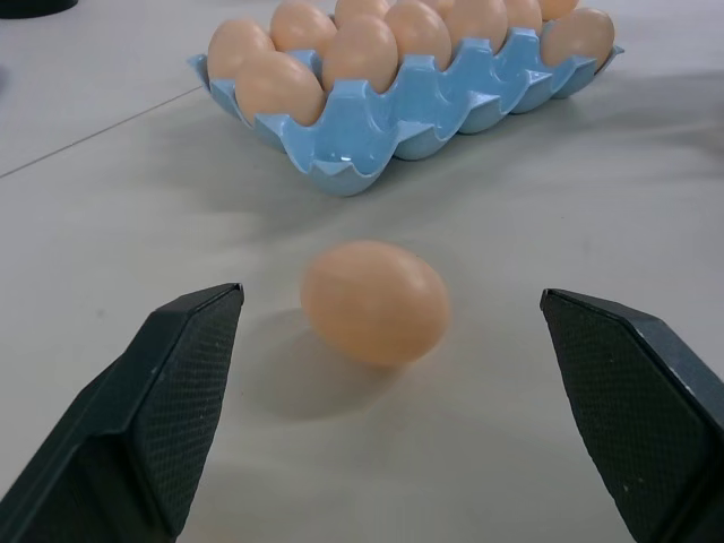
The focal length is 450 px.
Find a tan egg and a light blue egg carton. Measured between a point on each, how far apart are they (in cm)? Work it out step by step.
Tan egg: at (376, 302), depth ≈ 12.7 cm
Light blue egg carton: at (365, 127), depth ≈ 20.4 cm
Gap in the image plane ≈ 7.5 cm
Depth gap = 20.4 - 12.7 = 7.7 cm
Straight-line distance = √(gap in the image plane² + depth gap²) = √(7.5² + 7.7²) = 10.7 cm
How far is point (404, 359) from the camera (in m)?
0.13
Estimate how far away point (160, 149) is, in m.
0.24
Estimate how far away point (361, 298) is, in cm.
12.8
